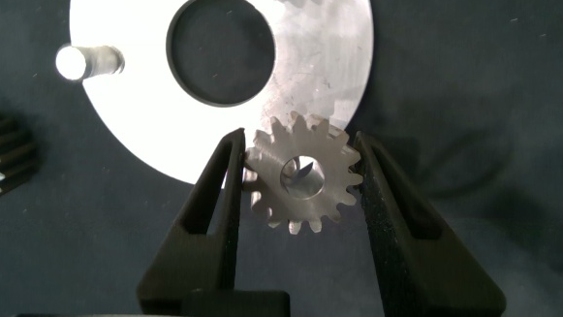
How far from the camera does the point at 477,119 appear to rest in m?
0.16

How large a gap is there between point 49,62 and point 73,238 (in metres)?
0.10

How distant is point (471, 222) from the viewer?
0.603ft

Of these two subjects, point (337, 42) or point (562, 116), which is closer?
point (337, 42)

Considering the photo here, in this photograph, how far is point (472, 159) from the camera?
0.17 meters

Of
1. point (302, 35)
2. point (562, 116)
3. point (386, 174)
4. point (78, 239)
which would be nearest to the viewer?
point (386, 174)

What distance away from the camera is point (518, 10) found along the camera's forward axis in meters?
0.14

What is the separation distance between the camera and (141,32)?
13.9 cm

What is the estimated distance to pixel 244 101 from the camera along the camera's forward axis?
6.06 inches

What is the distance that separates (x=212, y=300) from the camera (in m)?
0.06

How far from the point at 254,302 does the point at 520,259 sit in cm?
20.2

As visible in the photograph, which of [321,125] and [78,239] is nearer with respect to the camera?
[321,125]

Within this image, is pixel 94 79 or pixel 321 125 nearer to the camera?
pixel 321 125

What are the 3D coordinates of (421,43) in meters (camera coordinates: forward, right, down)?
(0.148, 0.065, -0.054)

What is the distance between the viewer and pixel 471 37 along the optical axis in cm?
14.7

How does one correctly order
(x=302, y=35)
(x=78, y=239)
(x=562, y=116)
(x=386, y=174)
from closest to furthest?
(x=386, y=174)
(x=302, y=35)
(x=562, y=116)
(x=78, y=239)

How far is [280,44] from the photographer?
141 millimetres

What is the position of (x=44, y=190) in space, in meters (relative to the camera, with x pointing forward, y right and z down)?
(0.175, -0.136, 0.018)

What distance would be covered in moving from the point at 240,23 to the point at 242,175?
0.254 ft

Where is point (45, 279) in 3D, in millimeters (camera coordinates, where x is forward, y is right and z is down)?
(199, -153, 79)

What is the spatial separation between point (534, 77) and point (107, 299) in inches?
10.89

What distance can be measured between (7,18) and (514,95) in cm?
24.8

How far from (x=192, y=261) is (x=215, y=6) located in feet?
0.38
